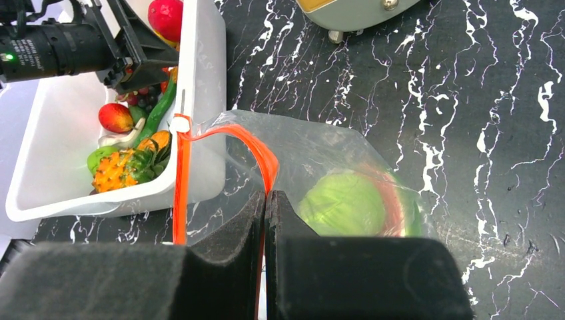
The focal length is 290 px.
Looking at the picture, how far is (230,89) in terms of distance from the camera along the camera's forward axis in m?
0.523

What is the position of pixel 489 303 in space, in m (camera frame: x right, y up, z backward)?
(0.213, -0.145, -0.294)

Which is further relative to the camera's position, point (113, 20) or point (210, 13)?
point (210, 13)

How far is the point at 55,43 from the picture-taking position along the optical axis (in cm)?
31.8

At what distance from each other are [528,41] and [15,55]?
0.594m

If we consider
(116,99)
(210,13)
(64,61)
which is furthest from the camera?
(116,99)

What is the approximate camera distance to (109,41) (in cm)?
34.6

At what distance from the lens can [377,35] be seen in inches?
17.55

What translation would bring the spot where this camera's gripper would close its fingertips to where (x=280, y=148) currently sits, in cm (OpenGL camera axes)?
(0.5, 3.9, -28.8)

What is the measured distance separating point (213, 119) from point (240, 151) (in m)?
0.062

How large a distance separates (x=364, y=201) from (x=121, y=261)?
360 millimetres

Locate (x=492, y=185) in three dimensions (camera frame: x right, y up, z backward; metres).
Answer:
(0.239, -0.026, -0.327)

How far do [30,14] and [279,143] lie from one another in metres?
0.323

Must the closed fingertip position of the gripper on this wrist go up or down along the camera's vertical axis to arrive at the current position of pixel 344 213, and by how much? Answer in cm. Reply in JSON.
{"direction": "down", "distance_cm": 4.6}

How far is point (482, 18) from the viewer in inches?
15.48

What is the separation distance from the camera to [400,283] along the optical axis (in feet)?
0.100

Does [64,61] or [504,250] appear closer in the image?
[504,250]

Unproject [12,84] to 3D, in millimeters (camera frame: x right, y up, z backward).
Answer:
(-523, 152, -554)

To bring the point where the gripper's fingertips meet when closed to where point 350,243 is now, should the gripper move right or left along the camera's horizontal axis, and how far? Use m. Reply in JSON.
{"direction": "right", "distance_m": 0.016}

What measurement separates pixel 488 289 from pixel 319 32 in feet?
1.411

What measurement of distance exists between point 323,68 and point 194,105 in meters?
0.218

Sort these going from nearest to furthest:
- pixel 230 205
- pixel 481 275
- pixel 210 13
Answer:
pixel 481 275 → pixel 230 205 → pixel 210 13

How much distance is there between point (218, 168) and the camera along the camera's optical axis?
43.6cm

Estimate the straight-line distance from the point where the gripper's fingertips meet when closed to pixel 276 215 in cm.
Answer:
4.4

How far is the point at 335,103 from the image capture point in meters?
0.435

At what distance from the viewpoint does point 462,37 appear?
0.395m
